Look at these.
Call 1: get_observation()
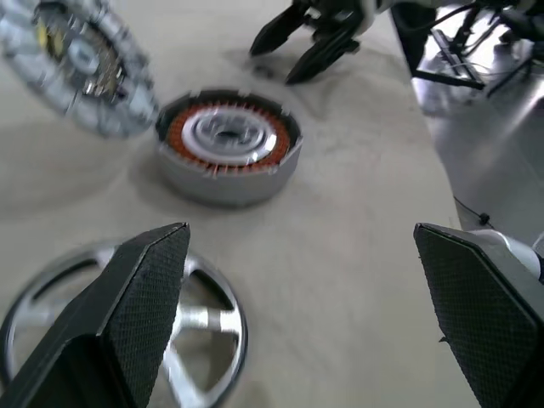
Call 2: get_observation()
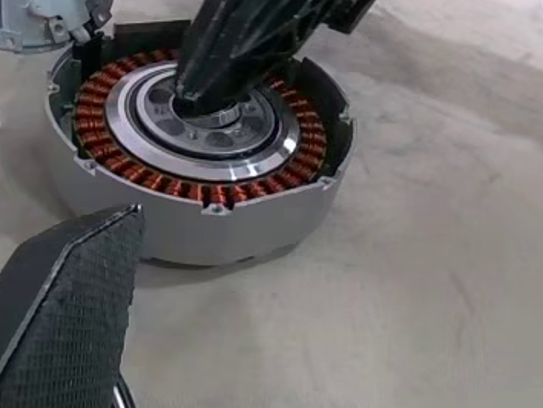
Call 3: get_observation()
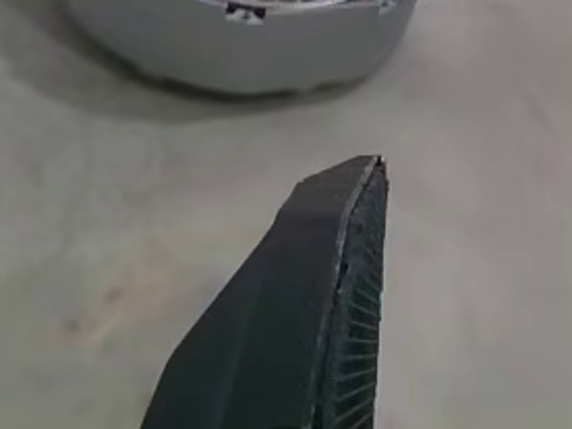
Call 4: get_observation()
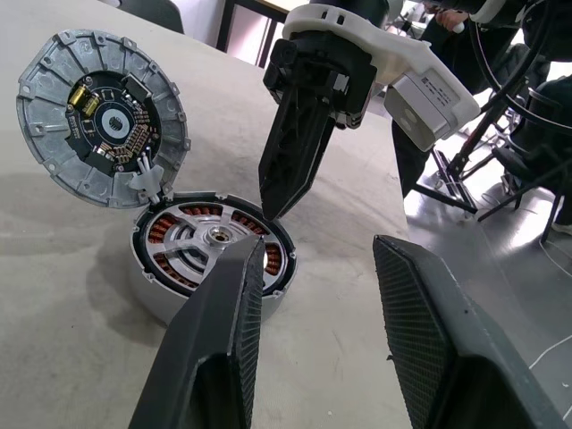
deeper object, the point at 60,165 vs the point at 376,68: The point at 376,68.
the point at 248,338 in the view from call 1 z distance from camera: 15.2 cm.
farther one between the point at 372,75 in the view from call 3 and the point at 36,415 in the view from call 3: The point at 372,75 in the view from call 3.
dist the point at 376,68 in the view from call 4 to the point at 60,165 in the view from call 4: 17.0 cm.
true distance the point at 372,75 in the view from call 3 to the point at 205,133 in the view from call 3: 5.1 cm.
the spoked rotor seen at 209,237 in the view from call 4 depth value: 19.6 cm.
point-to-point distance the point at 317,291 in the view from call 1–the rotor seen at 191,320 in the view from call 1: 6.5 cm.
